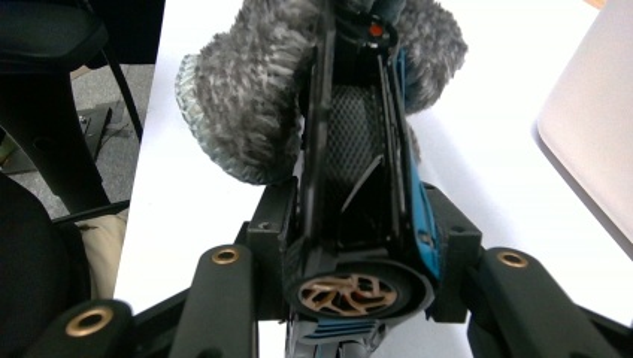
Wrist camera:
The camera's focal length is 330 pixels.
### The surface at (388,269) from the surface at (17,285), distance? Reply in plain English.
Approximately 0.283 m.

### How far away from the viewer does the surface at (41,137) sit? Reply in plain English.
About 0.384 m.

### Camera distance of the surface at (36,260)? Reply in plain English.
0.243 m from the camera.

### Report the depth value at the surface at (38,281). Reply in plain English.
About 0.235 m.

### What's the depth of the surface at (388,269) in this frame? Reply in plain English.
Estimated at 0.068 m.

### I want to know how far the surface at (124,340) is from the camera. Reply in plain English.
I'd say 0.053 m.

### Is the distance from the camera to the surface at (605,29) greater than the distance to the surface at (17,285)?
No.

